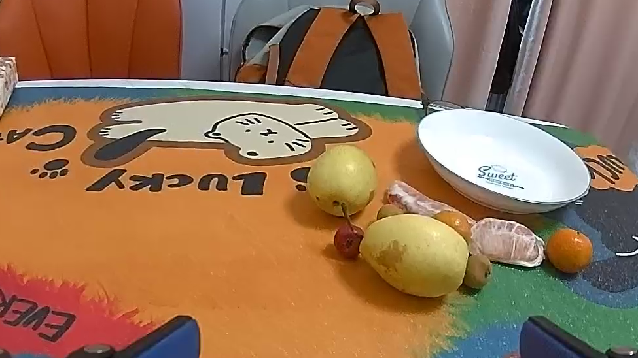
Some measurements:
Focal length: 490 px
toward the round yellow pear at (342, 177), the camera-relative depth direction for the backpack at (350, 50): closer
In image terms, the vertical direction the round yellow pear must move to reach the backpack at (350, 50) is up.
